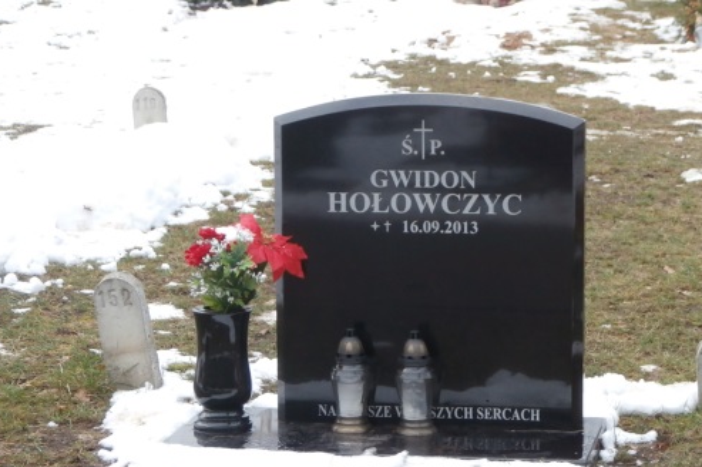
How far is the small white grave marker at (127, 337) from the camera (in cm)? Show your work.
Opposite edges: (114, 271), (137, 389)
Actual span across the line of sight: about 30.1 cm
Span in the image = sqrt((137 - 114)^2 + (389 - 271)^2) = 120 px
Focal length: about 2260 px
Distance from the camera = focal length * actual span / span in the image = 2260 * 30.1 / 120 = 566.9 cm
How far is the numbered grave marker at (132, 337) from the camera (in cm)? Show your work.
Opposite edges: (114, 271), (136, 389)
Actual span across the line of sight: about 30.1 cm
Span in the image = sqrt((136 - 114)^2 + (389 - 271)^2) = 120 px
Distance from the camera = focal length * actual span / span in the image = 2260 * 30.1 / 120 = 566.9 cm
